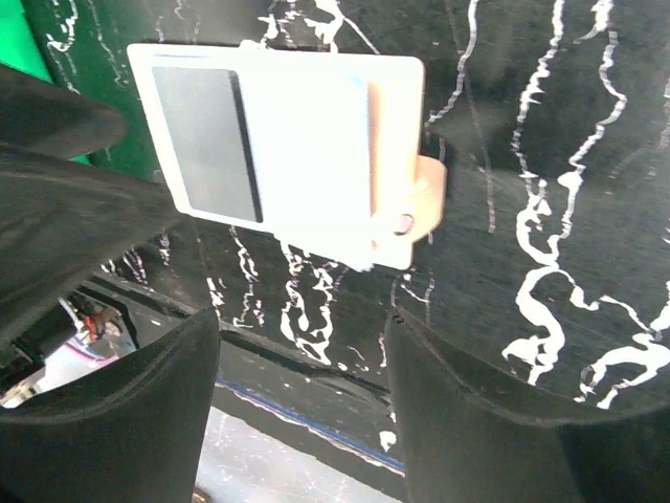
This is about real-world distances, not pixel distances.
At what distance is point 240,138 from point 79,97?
77mm

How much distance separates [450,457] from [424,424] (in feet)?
0.059

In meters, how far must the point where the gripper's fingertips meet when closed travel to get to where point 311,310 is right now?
0.153

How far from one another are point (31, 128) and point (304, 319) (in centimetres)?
19.7

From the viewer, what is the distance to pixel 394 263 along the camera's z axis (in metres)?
0.236

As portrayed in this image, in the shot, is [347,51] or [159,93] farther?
[159,93]

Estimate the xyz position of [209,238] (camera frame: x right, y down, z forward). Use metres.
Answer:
(-0.086, -0.009, 0.306)

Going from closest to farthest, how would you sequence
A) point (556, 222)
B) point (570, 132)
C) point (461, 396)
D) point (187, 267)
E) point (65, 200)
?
point (461, 396) < point (65, 200) < point (570, 132) < point (556, 222) < point (187, 267)

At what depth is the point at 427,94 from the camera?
185 mm

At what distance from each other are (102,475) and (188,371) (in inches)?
1.72

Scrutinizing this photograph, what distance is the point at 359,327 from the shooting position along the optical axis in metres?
0.288

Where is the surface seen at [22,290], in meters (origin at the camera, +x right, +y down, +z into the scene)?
(-0.087, 0.011, 0.121)

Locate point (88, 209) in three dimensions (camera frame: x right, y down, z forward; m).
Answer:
(-0.068, -0.012, 0.121)

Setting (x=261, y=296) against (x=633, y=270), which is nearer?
(x=633, y=270)

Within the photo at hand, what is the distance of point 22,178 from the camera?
10.5 centimetres

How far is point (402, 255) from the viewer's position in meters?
0.232

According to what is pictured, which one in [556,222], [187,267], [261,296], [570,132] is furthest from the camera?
[187,267]

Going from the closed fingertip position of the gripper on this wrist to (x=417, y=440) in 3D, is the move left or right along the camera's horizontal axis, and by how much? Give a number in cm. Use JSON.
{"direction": "right", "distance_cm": 3.0}

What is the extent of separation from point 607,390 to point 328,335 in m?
0.160

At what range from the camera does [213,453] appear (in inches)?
22.17

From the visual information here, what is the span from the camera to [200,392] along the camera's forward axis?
0.116 metres

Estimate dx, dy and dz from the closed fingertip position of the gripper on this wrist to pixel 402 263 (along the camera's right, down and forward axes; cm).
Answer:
(4.6, -1.4, 8.7)

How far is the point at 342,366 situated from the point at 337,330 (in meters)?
0.036

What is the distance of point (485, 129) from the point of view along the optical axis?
18.3cm

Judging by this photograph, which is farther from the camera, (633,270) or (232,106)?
(232,106)

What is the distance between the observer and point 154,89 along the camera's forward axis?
242 millimetres

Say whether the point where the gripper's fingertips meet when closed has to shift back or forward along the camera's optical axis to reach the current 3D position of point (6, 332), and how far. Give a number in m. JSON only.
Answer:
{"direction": "back", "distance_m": 0.033}
